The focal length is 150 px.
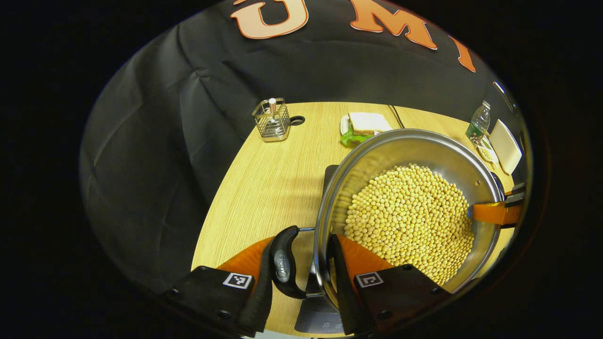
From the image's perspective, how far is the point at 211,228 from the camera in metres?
0.271

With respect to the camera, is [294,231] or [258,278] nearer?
[258,278]

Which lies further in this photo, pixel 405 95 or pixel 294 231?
pixel 405 95

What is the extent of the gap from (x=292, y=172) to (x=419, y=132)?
26.0 cm

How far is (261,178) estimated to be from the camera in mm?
331

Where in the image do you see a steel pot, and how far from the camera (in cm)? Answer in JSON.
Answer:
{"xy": [376, 156], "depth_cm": 17.4}

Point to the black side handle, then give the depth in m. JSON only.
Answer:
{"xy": [283, 266], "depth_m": 0.095}

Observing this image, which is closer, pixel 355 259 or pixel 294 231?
pixel 355 259

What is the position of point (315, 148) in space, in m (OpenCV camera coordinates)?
(0.034, -0.060, 0.362)

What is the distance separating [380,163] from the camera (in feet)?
0.614

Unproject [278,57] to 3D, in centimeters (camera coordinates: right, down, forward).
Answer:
(-6.9, -39.1, 33.4)

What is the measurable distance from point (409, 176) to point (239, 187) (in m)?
0.342

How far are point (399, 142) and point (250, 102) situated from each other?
549 mm

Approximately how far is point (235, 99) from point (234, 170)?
361 millimetres

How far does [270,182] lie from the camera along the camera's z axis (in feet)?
1.049

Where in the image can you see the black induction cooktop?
(328,176)

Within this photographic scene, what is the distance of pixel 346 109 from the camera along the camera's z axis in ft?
1.458

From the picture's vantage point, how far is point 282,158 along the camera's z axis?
0.358 metres

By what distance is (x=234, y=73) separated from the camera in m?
0.397

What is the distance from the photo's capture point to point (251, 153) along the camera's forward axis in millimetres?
394
